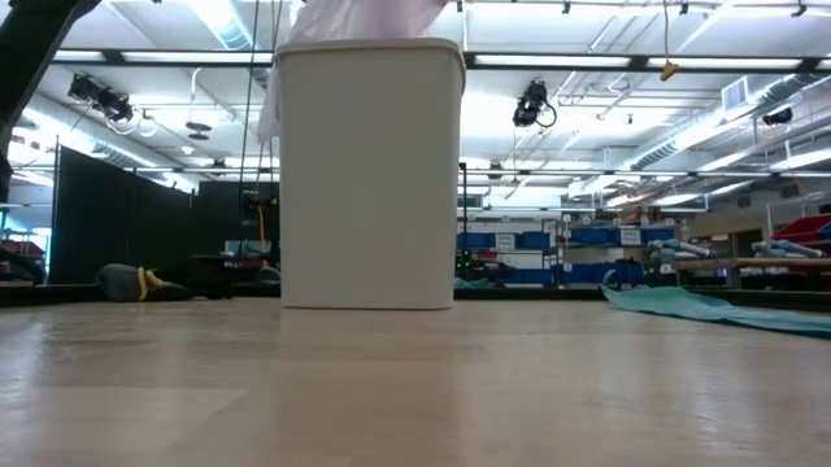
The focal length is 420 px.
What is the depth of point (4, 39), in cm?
40.5
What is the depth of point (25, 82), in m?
0.412
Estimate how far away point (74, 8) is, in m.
0.443
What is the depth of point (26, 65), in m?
0.414
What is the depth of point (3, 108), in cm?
40.1
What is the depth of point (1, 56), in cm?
40.3
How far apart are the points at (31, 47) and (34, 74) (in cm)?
2.7
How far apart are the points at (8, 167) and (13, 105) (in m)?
0.061
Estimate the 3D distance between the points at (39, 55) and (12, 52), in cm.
2.0
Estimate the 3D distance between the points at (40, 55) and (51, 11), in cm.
4.9
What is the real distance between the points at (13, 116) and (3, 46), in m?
0.065
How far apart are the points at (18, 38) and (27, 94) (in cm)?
5.2
